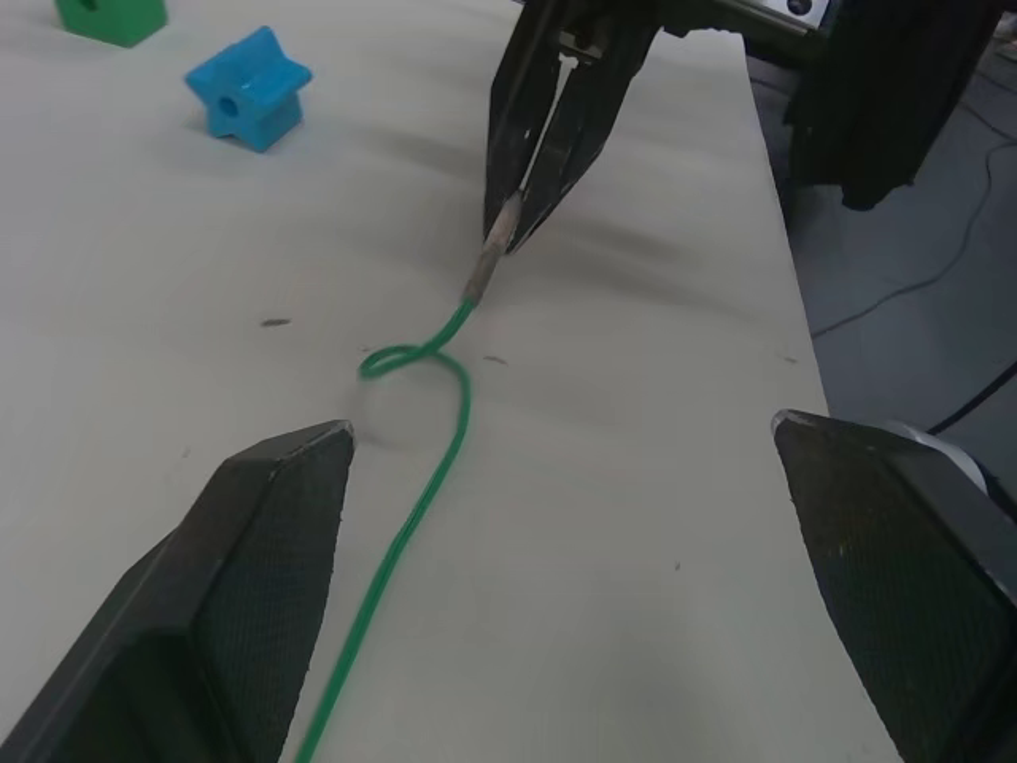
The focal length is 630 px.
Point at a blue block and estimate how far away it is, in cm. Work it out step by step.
Position in the image: (247, 99)
Endpoints: (207, 123), (300, 64)
Size in the image = sqrt((300 - 207)^2 + (123 - 64)^2) = 110 px
Real size: about 3.8 cm
Depth = focal length * real size / size in the image = 630 * 3.8 / 110 = 21.8 cm
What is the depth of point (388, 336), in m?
0.173
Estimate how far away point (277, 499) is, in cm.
7.1
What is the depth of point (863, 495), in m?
0.077
